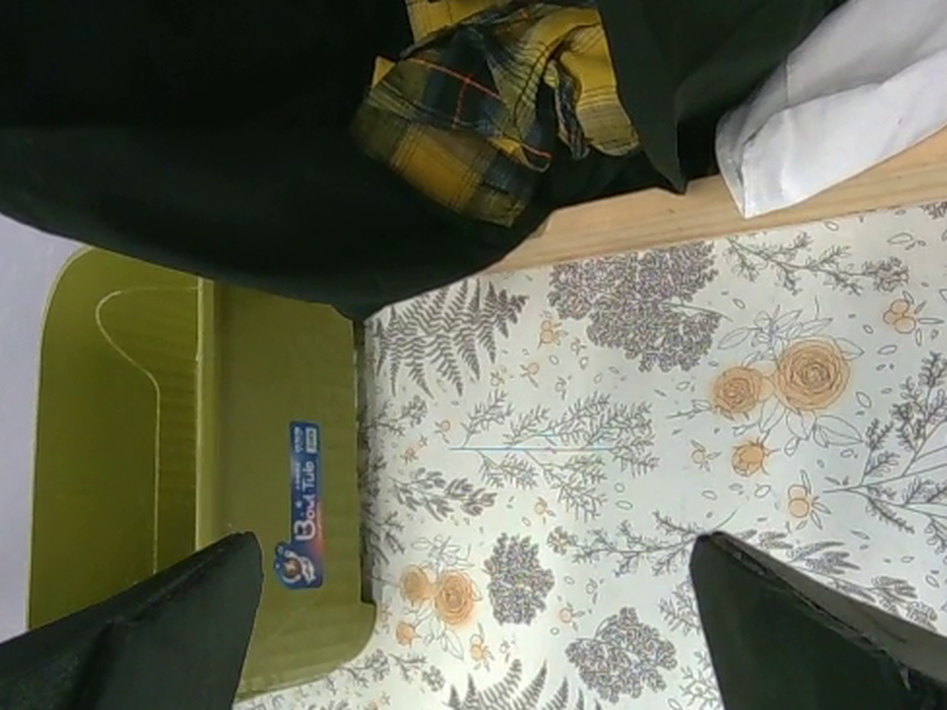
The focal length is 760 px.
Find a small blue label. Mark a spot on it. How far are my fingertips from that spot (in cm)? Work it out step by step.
Where the fingertips would meet: at (478, 530), depth ≈ 14.9 cm
Small blue label: at (301, 557), depth ≈ 54.1 cm
Forward = object depth - fingertip depth = 54.1 - 14.9 = 39.2 cm
Right of the fingertips ≈ -12.8 cm
Down from the fingertips ≈ 6.8 cm
Distance = √(forward² + right² + down²) = √(39.2² + (-12.8)² + 6.8²) = 41.8 cm
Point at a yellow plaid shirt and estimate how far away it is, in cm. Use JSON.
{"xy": [457, 115], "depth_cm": 43.5}
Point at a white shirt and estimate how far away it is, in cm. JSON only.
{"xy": [944, 39], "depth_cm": 30.2}
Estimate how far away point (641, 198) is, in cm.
42.6
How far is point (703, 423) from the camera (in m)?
0.446
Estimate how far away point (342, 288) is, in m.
0.380
